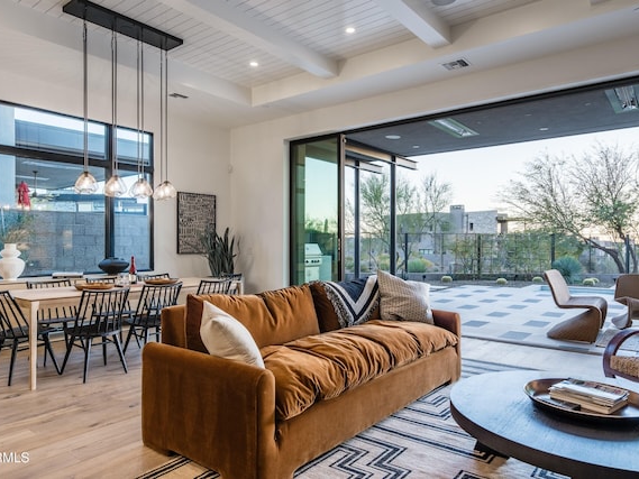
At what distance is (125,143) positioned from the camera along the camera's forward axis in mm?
5992

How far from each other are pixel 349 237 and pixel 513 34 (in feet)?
13.2

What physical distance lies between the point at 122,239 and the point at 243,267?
1.80m

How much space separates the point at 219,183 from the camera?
702 centimetres

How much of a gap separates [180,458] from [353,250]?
5.29 m

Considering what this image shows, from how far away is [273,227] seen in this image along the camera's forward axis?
6.60m

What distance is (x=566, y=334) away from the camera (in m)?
5.08

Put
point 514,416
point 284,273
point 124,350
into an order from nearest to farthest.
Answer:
point 514,416 → point 124,350 → point 284,273

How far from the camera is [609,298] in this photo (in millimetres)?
6995

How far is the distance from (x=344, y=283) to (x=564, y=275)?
484cm

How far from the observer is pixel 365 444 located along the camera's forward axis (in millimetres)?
2563

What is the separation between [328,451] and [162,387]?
3.10 ft

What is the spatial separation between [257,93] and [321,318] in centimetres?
358

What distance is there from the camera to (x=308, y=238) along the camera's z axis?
6475mm

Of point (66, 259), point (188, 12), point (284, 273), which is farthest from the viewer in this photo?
point (284, 273)

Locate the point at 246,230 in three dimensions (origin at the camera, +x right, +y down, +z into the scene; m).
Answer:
(-1.11, -0.14, 6.96)

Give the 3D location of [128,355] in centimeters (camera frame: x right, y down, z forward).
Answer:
(-191, 115, 455)

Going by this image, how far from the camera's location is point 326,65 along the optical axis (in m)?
4.96

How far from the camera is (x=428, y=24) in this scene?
12.7 feet

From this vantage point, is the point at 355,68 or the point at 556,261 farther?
the point at 556,261

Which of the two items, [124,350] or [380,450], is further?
[124,350]

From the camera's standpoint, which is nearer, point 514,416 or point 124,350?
point 514,416

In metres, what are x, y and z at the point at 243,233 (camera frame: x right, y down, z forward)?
(-1.17, -0.09, 7.01)
